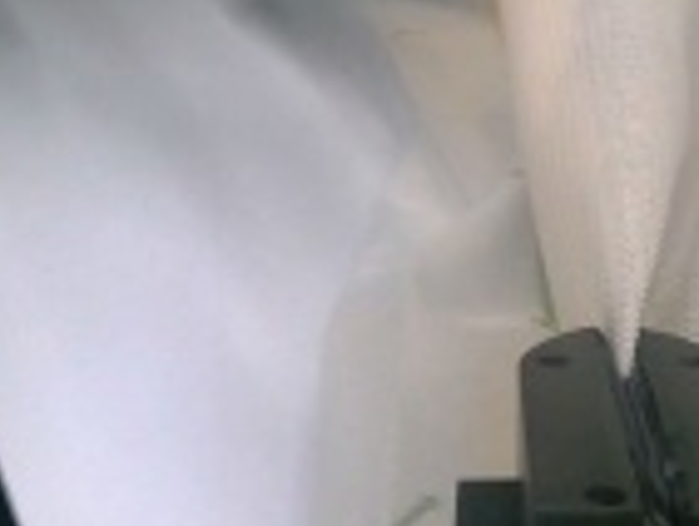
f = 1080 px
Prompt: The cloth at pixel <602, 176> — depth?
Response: Approximately 14.1 cm

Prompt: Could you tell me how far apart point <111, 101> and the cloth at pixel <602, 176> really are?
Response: Approximately 17.5 cm

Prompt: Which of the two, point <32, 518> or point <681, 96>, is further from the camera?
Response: Point <32, 518>

